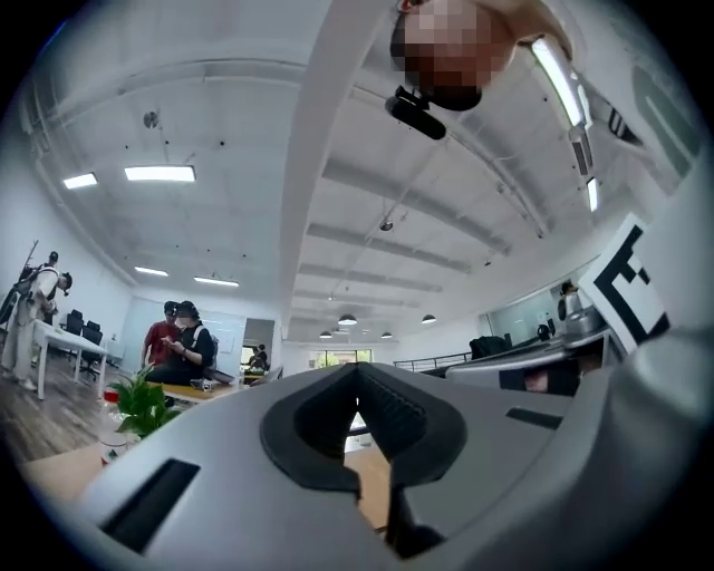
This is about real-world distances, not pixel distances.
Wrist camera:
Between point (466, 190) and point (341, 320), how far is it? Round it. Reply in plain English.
Looks like 4.2 m.
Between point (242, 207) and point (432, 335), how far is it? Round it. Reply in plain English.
Looks like 7.9 m.
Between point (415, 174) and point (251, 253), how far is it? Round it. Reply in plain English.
Looks like 4.2 m.
